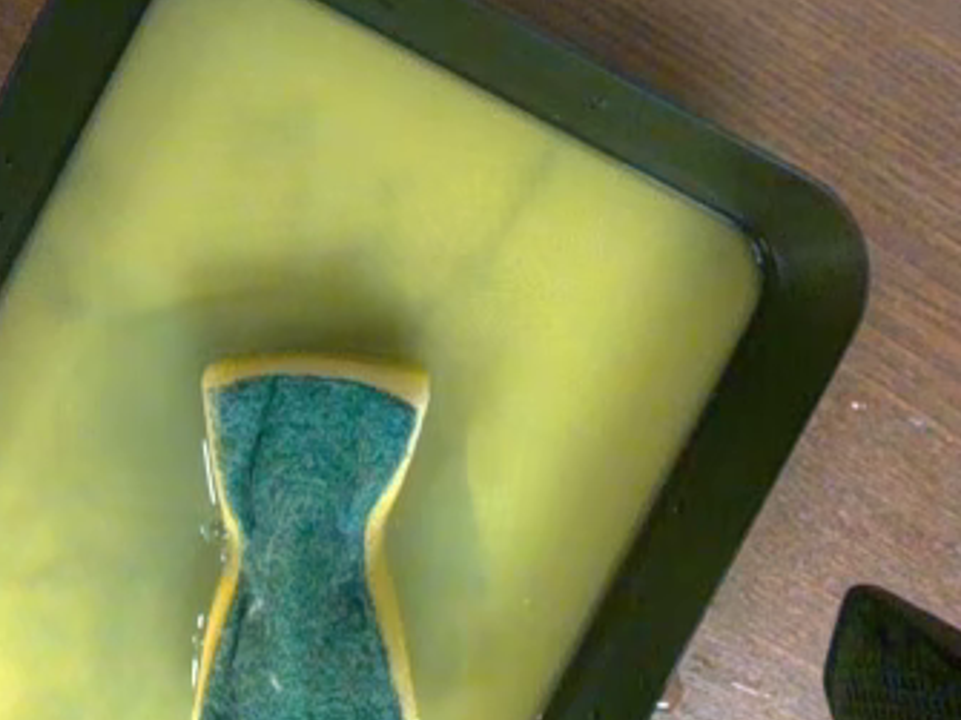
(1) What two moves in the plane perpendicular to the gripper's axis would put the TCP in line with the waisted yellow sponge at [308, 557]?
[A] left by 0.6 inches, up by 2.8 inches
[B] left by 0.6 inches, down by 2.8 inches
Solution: [B] left by 0.6 inches, down by 2.8 inches
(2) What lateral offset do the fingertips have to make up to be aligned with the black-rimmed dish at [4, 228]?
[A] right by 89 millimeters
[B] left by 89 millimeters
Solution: [B] left by 89 millimeters
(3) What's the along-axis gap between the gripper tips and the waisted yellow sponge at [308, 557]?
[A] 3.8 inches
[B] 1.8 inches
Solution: [A] 3.8 inches
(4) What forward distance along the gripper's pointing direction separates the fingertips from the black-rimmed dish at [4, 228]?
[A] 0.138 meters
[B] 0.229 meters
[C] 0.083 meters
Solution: [A] 0.138 meters
